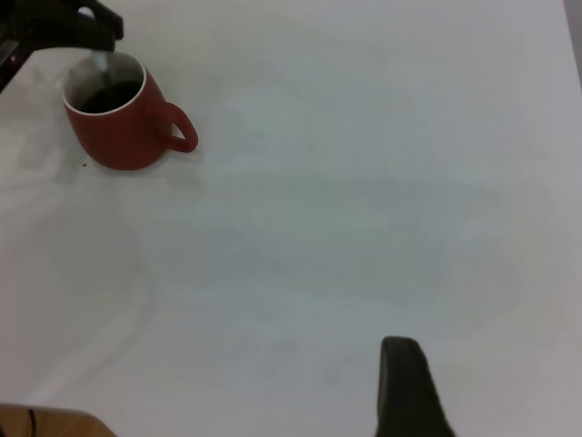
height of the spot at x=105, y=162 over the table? ~1.5 centimetres.
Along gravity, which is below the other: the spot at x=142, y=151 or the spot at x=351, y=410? The spot at x=351, y=410.
